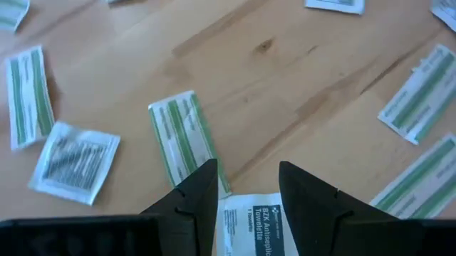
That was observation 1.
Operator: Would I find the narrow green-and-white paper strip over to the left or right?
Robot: left
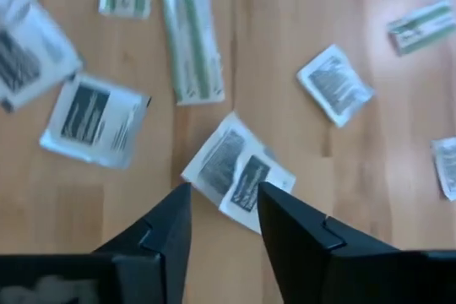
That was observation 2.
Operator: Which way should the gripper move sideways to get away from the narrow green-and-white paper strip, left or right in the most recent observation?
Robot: left
